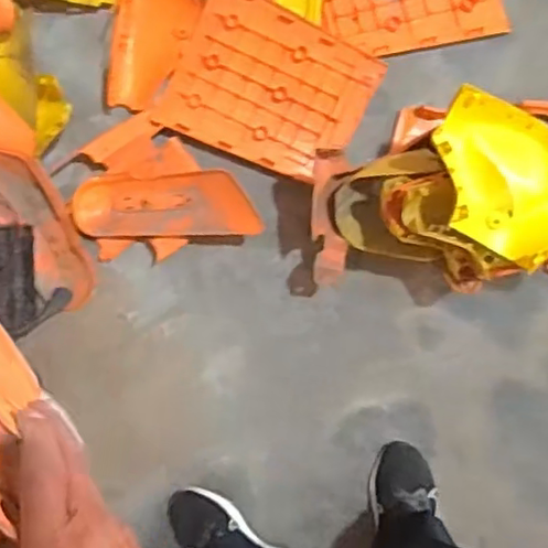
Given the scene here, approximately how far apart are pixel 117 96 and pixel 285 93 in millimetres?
295

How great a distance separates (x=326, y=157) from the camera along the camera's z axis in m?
1.008

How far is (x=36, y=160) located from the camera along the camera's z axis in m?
1.098

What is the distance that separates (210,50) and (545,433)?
83.2 cm

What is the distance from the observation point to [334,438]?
117.1cm

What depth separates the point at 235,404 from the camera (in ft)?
3.949

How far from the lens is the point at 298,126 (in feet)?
3.698

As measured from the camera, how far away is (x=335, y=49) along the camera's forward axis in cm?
108.8

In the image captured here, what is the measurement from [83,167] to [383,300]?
0.571 metres

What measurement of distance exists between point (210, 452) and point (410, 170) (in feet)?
1.914

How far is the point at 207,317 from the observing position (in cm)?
120.4

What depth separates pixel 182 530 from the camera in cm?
118.2

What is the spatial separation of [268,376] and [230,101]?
18.67 inches

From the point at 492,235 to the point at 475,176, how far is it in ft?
0.287

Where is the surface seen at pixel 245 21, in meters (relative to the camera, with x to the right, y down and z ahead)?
(-0.050, -0.425, 1.093)

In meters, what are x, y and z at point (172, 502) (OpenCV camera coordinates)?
(-0.178, 0.379, 1.189)

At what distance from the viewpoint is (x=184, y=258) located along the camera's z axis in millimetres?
1188

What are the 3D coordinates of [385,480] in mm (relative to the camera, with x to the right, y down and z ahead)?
(171, 324, 1166)
